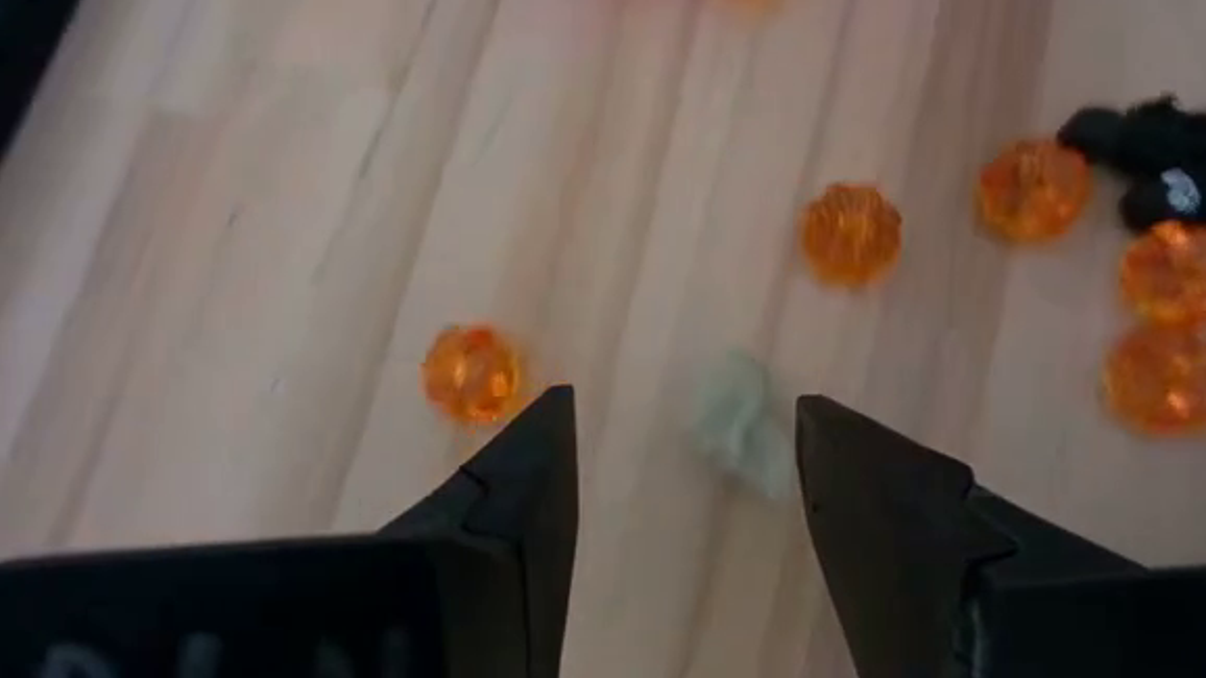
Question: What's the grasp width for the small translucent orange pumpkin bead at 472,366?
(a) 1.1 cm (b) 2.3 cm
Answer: (b) 2.3 cm

